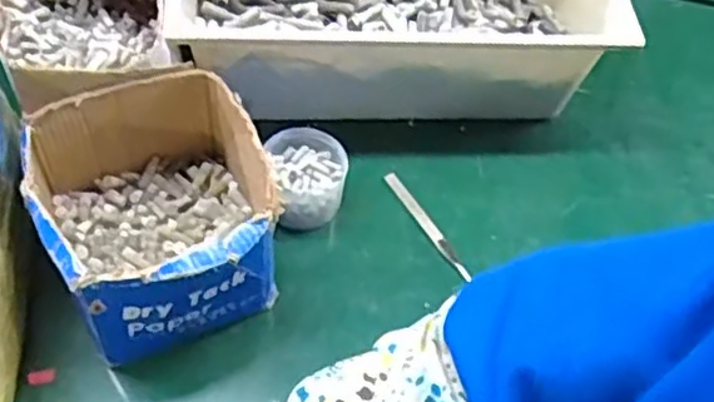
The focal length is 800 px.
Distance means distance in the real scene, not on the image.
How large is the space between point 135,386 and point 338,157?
221 mm

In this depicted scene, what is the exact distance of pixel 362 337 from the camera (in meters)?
0.57

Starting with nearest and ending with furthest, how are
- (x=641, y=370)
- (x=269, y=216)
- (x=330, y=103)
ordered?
(x=641, y=370)
(x=269, y=216)
(x=330, y=103)

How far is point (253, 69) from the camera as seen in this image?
608mm

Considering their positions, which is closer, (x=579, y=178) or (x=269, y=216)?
(x=269, y=216)

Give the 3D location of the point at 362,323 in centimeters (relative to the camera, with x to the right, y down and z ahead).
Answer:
(0.4, 8.9, 58.0)

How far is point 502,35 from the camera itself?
67.7 cm

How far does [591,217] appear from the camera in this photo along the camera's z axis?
0.65 m

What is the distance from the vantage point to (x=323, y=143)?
2.028 ft

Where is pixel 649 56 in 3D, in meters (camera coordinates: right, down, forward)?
(0.274, -0.135, 0.741)

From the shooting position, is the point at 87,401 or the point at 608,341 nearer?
the point at 608,341

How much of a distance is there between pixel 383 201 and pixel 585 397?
1.277 feet

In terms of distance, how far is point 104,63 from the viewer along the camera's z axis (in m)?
0.58

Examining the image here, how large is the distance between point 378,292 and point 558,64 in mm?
224

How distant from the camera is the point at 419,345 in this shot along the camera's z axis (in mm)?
308

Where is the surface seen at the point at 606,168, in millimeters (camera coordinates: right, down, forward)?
(214, -28, 677)

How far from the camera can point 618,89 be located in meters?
0.72

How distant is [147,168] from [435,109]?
242 mm

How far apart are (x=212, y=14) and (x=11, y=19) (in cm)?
15.0

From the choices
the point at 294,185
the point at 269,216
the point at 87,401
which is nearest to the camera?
the point at 269,216

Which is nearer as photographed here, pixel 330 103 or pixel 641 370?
pixel 641 370

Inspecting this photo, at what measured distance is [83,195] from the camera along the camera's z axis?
58.1 centimetres

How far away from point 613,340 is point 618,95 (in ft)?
1.66
